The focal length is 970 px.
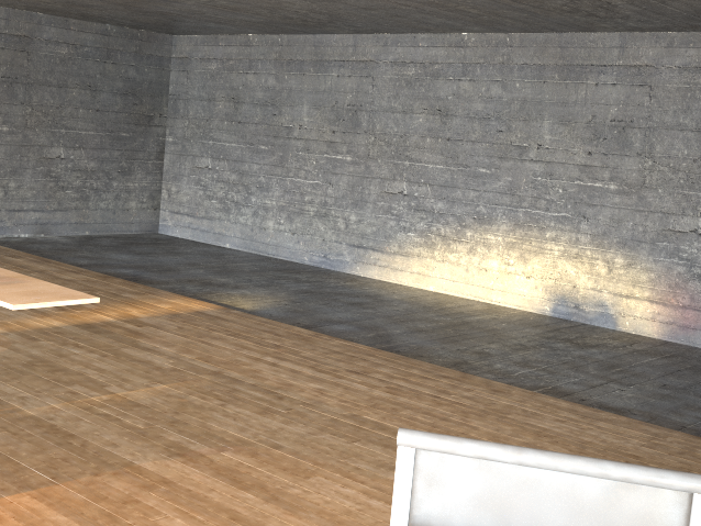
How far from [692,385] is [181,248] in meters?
6.27

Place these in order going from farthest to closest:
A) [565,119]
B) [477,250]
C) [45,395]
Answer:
[477,250] > [565,119] > [45,395]

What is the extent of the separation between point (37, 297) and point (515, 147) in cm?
648

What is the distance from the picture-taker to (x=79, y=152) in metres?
11.5

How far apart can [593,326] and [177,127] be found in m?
6.05

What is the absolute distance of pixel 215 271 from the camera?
9849mm

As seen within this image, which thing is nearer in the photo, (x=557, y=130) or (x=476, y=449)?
(x=476, y=449)

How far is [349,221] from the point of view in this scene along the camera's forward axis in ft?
34.8

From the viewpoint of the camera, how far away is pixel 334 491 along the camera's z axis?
3.98 meters

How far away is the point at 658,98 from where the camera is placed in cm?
843

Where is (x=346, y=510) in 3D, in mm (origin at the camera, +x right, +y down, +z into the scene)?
(-19, 947, 3802)

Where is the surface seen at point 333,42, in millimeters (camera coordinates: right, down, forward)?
(-188, -2444, 10627)

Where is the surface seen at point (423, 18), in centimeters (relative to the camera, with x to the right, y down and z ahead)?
(65, -218, 860)

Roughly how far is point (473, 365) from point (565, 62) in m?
3.47

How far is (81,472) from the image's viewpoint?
3.86 m

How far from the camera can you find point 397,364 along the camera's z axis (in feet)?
20.6

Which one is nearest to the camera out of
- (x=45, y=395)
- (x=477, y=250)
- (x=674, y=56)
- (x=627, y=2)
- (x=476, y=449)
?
(x=476, y=449)

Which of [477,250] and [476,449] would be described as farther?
[477,250]

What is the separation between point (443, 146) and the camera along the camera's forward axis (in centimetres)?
980

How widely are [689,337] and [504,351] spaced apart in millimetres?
1948

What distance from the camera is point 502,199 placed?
30.9ft

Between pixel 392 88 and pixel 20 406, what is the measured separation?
253 inches

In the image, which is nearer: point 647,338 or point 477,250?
point 647,338
